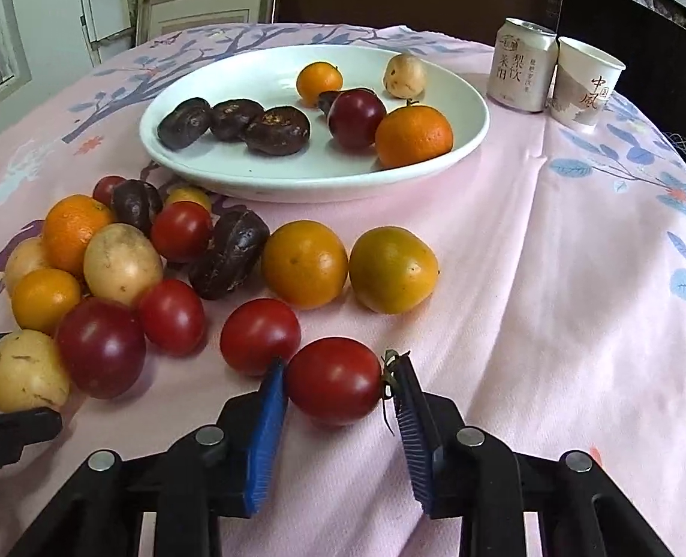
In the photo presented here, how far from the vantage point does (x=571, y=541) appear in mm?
48

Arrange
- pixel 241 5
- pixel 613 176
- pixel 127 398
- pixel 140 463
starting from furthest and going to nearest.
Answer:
pixel 241 5 > pixel 613 176 > pixel 127 398 > pixel 140 463

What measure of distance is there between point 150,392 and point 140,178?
0.541 ft

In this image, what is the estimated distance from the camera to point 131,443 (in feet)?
0.39

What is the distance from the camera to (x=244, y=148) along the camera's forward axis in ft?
0.78

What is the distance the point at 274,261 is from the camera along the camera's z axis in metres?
0.14

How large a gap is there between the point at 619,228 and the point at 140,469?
27.3cm

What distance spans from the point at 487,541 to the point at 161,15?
1.62 metres

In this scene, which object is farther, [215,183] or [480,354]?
[215,183]

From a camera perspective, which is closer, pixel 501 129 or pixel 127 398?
pixel 127 398

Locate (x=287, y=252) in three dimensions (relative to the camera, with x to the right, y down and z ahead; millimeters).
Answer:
(-22, -10, 144)

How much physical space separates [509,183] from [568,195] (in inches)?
1.80

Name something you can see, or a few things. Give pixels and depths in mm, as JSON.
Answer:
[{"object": "red tomato", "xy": [334, 379], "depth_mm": 111}]

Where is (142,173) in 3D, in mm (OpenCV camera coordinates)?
(-143, -74, 228)

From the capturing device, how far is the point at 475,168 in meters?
0.24

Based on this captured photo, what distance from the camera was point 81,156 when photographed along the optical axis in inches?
10.26

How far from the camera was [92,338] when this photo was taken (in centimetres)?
11.8

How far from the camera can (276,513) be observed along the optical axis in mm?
106
